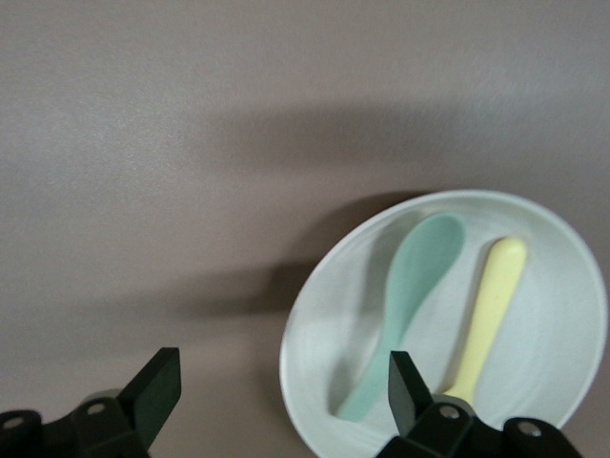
(1) Depth of the point seen at 490,301 from the viewer?
Solution: Around 231 mm.
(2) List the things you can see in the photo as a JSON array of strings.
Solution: ["white plate", "pale green spoon", "pale yellow utensil", "black gripper jaws", "plain grey-brown surface"]
(3) Is it the case that the surface at 235,303 is closer to the camera than the surface at 328,35?
Solution: Nope.
(4) Work out whether the surface at 543,270 or the surface at 271,152 is the more distant one.
Solution: Looks like the surface at 543,270.
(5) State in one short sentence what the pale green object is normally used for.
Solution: It is used for scooping up and eating food.
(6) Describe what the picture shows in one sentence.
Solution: A pale green spoon and a pale yellow utensil lie in a round white dish on a plain grey-brown surface, with a black gripper's two jaws at the bottom edge.
